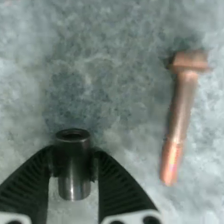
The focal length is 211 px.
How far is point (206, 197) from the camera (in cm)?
12.7
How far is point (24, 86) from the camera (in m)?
0.104
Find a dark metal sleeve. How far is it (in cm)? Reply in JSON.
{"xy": [72, 170], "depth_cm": 10.4}
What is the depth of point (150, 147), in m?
0.117
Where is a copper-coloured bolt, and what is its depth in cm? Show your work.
Pixel: (180, 117)
Opposite edges: (160, 165), (194, 50)
Span in the image = √((194 - 160)² + (165 - 50)²) = 120 px
True span ≈ 6.3 cm
Distance = focal length × true span / span in the image = 211 × 6.3 / 120 = 11.1 cm
